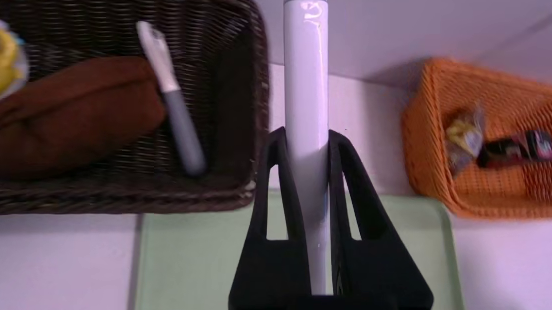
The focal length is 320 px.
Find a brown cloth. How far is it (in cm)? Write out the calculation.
Location: (80, 113)
Endpoints: (50, 75), (86, 164)
Size in the image = √((86 - 50)² + (164 - 75)²) = 96 px
Actual size ≈ 7.1 cm
Depth = focal length × actual size / size in the image = 320 × 7.1 / 96 = 23.7 cm
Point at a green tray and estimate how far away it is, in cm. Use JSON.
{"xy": [192, 243], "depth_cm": 31.8}
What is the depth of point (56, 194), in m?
0.207
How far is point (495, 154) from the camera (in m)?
0.430
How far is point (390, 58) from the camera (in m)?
0.415
